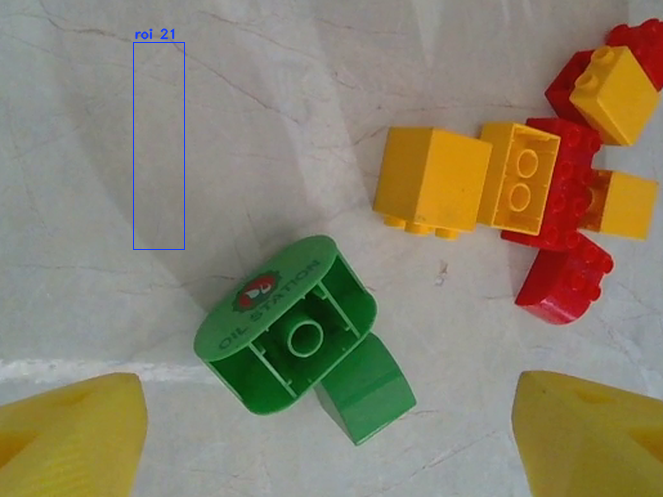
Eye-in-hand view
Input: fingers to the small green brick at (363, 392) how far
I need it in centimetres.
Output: Looks like 12.1 centimeters.
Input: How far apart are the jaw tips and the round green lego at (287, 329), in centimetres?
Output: roughly 8.0 centimeters
